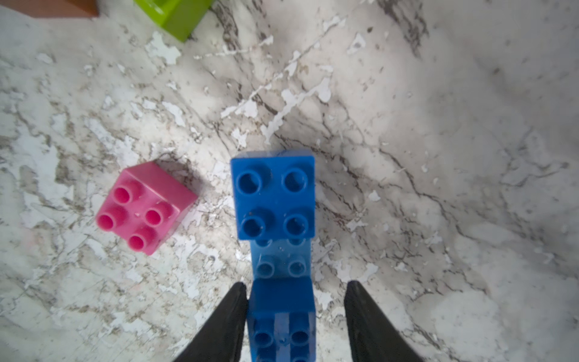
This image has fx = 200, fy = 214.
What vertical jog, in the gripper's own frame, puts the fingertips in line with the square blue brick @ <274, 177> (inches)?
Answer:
up: 2.1in
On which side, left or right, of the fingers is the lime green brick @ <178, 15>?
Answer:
left
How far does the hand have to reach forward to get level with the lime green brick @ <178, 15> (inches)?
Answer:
1.6in
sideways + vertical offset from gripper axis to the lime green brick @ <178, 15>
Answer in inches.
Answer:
left: 1.9in, then up: 4.2in
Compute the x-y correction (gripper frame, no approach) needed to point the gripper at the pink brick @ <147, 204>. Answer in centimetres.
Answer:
left: 7.1cm, then up: 3.4cm
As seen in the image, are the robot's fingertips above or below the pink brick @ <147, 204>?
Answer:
below
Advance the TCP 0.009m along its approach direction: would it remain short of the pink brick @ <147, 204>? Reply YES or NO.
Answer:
YES
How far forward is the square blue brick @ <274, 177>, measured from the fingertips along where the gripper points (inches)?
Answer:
0.4in
